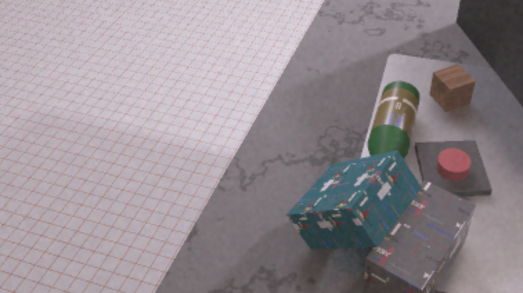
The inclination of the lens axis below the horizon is 46 deg.
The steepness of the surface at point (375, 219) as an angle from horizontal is 48 deg.
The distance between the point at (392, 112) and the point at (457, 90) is 113 millimetres.
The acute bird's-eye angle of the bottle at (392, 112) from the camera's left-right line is 71 deg.
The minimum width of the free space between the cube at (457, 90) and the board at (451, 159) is 64 millimetres.
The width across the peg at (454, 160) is 39 millimetres.
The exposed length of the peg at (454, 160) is 16 millimetres.
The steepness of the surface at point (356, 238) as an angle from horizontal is 90 deg.
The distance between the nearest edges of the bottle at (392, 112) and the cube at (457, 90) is 35 millimetres.
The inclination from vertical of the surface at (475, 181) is 89 deg.
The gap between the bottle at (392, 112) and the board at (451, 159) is 9 millimetres.
